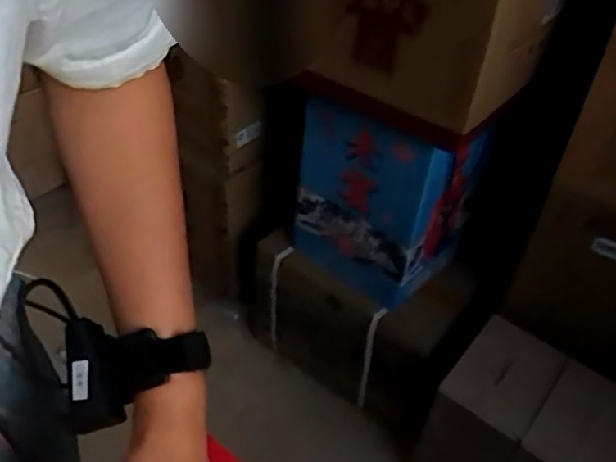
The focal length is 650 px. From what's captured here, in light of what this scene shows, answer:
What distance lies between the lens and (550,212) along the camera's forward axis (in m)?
1.252

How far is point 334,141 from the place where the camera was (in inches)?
47.41

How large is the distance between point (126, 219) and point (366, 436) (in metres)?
1.182

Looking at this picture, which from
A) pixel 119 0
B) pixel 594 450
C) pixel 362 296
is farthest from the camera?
pixel 362 296

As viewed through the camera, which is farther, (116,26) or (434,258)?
(434,258)

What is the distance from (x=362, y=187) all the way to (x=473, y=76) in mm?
389

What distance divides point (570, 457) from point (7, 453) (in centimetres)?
94.2

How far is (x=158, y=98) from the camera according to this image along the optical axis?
0.405 m

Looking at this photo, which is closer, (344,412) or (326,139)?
(326,139)

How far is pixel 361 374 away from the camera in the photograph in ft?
4.585

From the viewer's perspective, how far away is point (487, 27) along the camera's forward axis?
771 millimetres

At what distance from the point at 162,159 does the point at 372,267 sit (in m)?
0.900

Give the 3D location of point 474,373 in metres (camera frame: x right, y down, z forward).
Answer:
(0.305, 0.262, 1.182)

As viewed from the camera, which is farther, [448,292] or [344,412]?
[344,412]

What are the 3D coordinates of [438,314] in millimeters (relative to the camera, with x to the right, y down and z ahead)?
(270, 173, 1335)

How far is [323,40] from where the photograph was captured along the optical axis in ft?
3.378

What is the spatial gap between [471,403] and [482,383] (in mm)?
46

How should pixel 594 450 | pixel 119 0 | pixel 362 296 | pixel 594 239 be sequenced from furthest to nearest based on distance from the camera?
1. pixel 362 296
2. pixel 594 239
3. pixel 594 450
4. pixel 119 0

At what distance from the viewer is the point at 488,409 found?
1171 millimetres

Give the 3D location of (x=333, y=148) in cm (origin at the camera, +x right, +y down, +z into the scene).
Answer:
(4.8, -15.4, 121.1)

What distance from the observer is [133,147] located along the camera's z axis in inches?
15.75

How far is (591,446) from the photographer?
3.552ft

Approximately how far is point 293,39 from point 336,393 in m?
0.808
